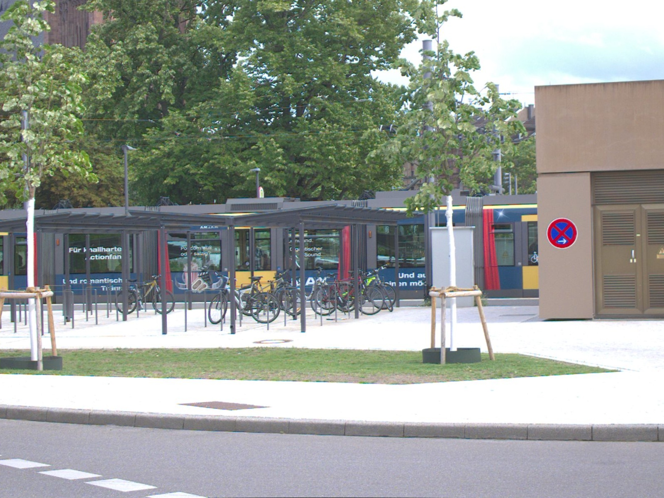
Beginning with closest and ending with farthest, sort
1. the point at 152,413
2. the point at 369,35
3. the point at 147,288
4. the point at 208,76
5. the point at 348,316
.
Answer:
1. the point at 152,413
2. the point at 348,316
3. the point at 147,288
4. the point at 369,35
5. the point at 208,76

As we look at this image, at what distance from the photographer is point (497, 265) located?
40.9 meters

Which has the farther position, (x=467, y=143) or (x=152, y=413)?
(x=467, y=143)

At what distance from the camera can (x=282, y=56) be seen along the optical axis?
238ft

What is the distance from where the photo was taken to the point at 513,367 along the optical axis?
769 inches

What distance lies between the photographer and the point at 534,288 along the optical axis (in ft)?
133

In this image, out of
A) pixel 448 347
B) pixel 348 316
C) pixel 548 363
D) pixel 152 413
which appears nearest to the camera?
pixel 152 413

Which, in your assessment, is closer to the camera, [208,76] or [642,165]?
[642,165]

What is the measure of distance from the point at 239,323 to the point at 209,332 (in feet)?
8.52

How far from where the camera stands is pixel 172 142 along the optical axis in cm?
7472

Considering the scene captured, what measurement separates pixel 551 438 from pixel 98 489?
405 cm

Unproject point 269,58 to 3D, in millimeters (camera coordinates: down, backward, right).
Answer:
(-9716, -73008, -3197)

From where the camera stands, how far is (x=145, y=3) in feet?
261

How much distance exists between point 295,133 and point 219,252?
3076cm

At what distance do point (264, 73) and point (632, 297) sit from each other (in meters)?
48.3

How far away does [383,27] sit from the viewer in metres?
75.0

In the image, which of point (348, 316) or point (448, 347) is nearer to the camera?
point (448, 347)

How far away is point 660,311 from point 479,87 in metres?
7.97

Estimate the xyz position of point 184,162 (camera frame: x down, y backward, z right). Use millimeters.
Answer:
(-4511, -74063, -7688)

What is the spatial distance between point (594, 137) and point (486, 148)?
234 inches

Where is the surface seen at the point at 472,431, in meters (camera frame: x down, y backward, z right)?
(1.47, -11.50, 1.14)

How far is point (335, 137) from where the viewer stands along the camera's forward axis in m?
71.3

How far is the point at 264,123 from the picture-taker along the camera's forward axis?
75907 millimetres
